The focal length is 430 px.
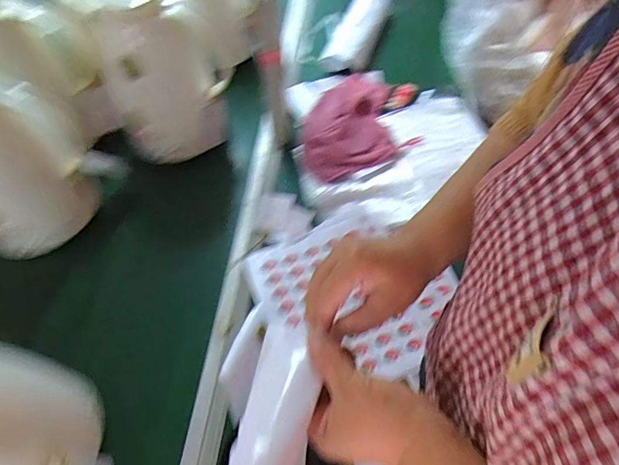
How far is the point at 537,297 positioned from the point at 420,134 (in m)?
0.540

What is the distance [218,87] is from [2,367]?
0.468 meters

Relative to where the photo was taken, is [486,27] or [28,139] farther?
[486,27]

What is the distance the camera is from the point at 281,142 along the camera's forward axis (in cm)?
74.9

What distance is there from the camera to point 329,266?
35.4cm

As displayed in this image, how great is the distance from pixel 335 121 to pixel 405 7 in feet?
1.381

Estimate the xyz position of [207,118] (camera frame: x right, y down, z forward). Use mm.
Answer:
(-167, -186, 695)

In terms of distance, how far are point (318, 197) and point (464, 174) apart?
0.286m

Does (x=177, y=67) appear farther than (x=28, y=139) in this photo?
Yes

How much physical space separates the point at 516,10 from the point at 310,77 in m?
0.390

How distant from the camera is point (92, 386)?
1.711 ft

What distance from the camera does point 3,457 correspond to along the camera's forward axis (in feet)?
1.096

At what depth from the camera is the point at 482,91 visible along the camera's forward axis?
0.773 m

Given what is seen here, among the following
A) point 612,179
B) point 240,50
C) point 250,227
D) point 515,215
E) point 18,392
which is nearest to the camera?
point 612,179

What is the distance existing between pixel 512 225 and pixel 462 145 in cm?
47.8

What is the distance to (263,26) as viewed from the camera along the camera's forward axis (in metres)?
0.874

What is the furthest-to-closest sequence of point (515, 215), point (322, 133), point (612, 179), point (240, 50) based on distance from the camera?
point (240, 50), point (322, 133), point (515, 215), point (612, 179)

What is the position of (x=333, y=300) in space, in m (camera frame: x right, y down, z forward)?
(0.019, 0.055, 0.342)

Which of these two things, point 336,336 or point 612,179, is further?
point 336,336

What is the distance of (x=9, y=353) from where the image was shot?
43.5 cm

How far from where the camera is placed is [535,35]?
761 mm

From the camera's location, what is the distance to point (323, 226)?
0.643 meters

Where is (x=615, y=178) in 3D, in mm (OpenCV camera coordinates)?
(159, -28, 222)
